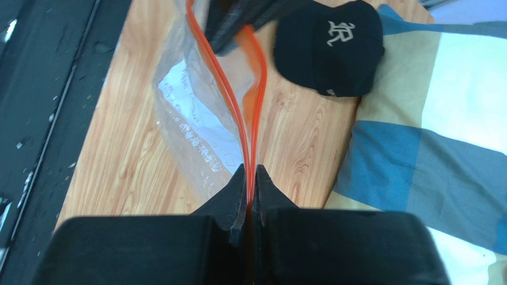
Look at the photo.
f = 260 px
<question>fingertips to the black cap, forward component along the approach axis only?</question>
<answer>Roughly 327 millimeters</answer>
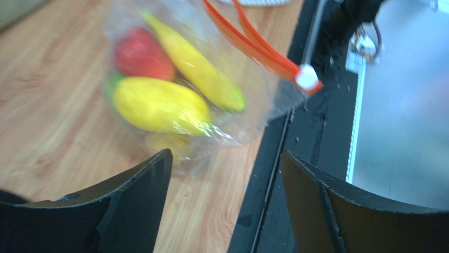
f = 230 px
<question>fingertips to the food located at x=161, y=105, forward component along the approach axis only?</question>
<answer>Roughly 99 millimeters</answer>
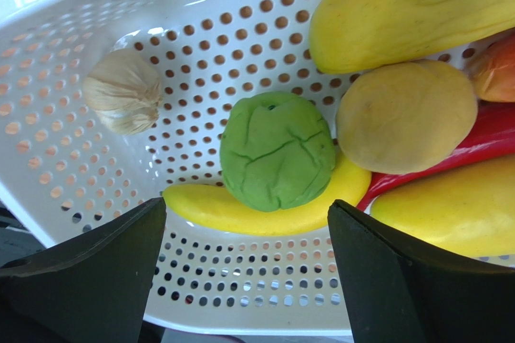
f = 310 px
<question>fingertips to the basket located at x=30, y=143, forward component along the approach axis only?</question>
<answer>Roughly 42 millimeters</answer>
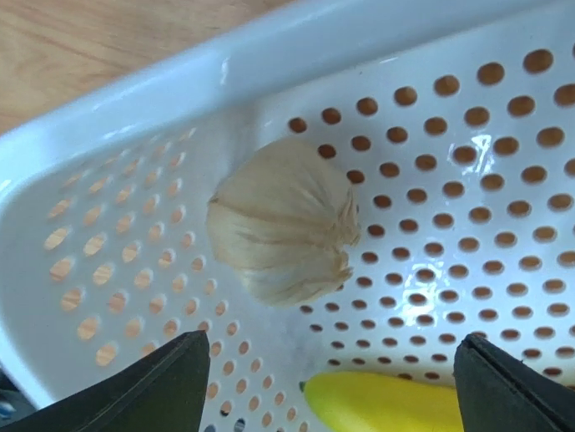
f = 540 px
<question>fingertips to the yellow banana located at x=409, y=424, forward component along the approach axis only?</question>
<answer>Roughly 10 millimeters</answer>
